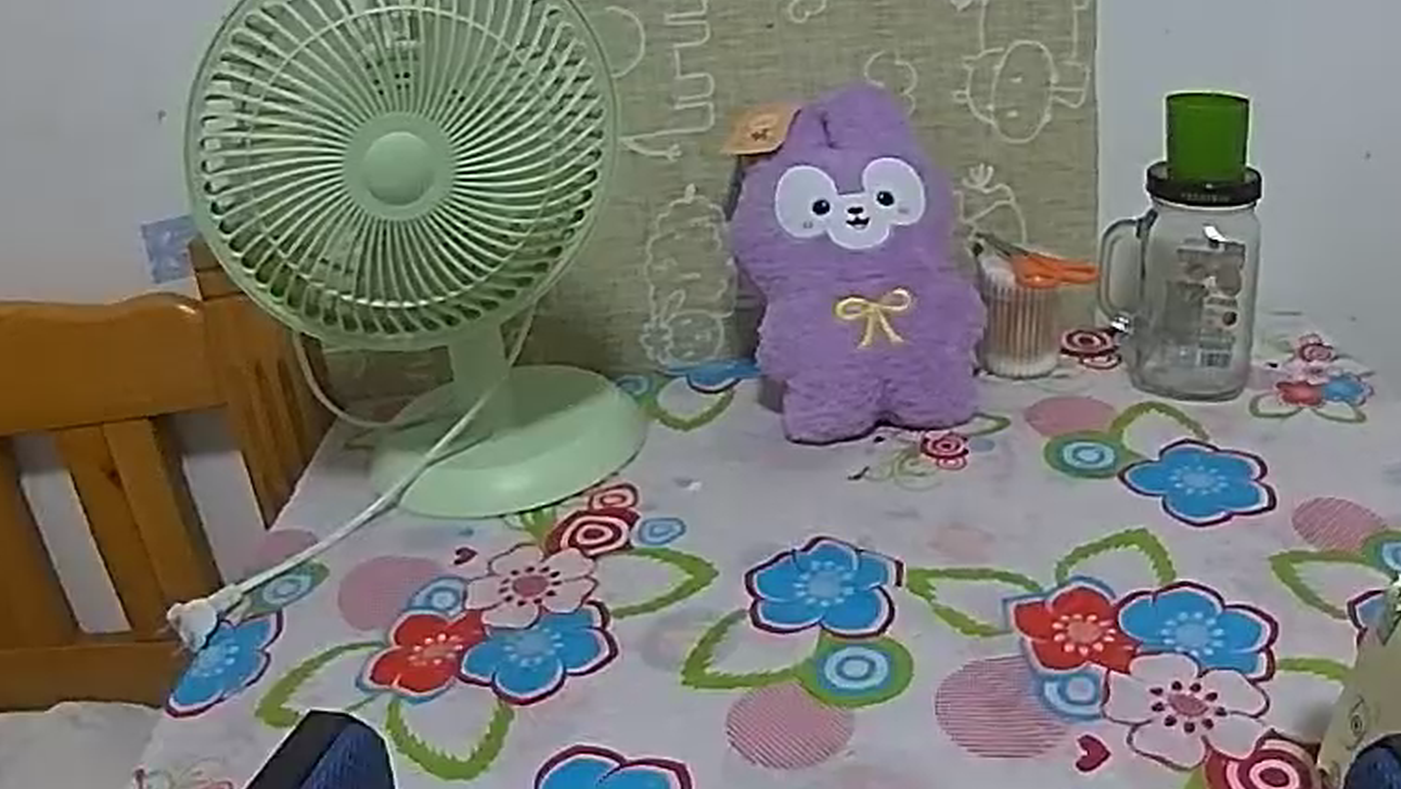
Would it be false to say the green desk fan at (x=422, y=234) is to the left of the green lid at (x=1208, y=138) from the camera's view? No.
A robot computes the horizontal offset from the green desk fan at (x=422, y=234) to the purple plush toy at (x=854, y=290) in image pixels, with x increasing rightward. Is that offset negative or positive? Positive.
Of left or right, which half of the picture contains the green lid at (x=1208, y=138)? Right.
